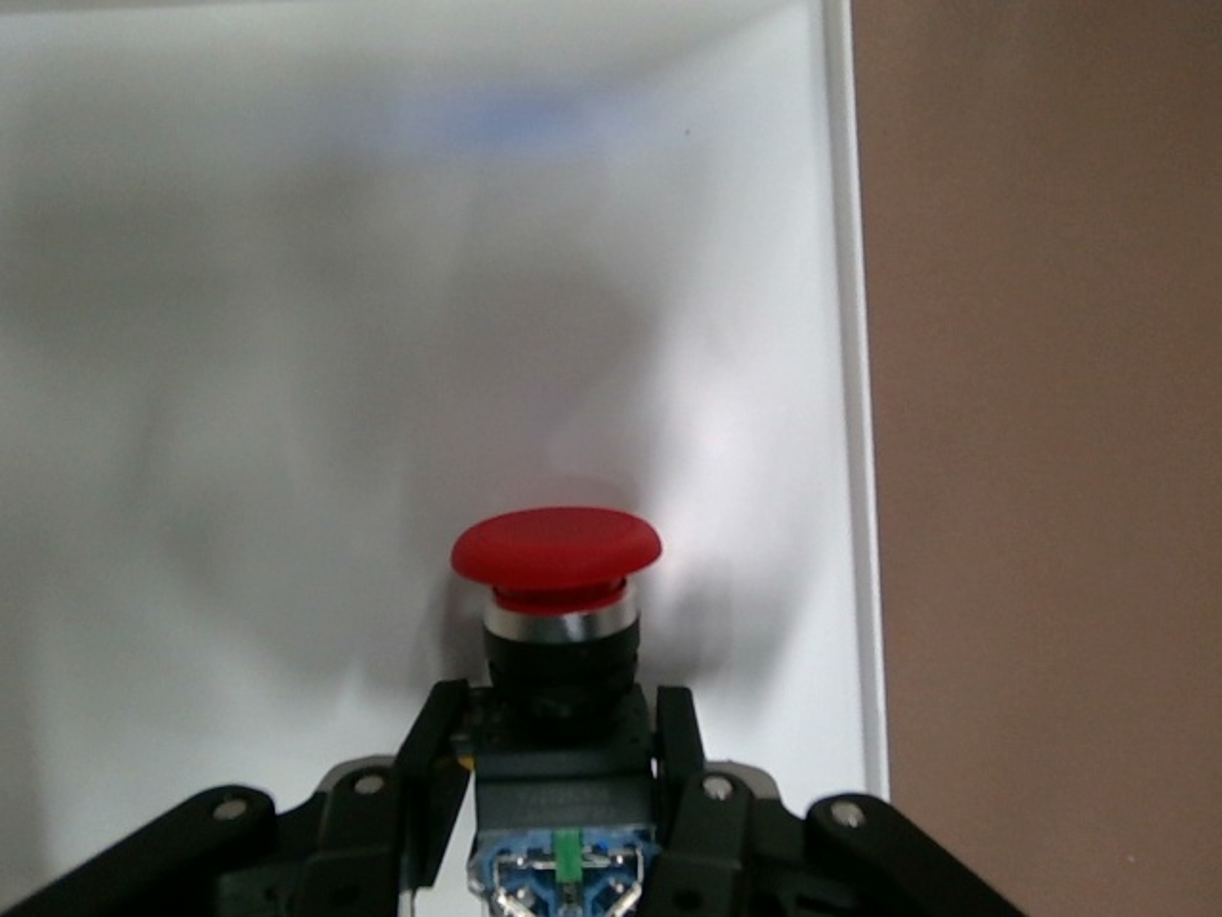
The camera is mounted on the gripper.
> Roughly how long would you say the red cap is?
0.039 metres
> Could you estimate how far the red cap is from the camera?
0.136 metres
